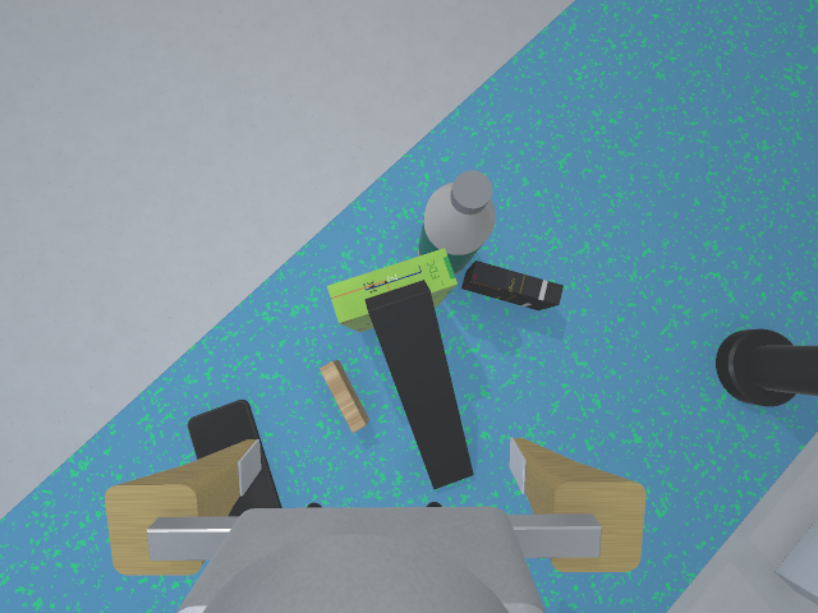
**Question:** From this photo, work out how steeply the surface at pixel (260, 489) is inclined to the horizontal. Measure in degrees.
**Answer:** 0

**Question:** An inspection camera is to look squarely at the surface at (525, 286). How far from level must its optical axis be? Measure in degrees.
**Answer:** 89

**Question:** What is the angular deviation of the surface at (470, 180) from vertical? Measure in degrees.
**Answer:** 90

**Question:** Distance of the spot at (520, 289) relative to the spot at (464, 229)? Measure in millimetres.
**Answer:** 120

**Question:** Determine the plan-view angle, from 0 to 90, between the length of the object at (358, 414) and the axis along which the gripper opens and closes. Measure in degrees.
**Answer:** 62

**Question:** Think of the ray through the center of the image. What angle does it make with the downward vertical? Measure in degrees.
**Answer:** 7

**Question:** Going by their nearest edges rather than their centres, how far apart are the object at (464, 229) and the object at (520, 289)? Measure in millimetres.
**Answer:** 5

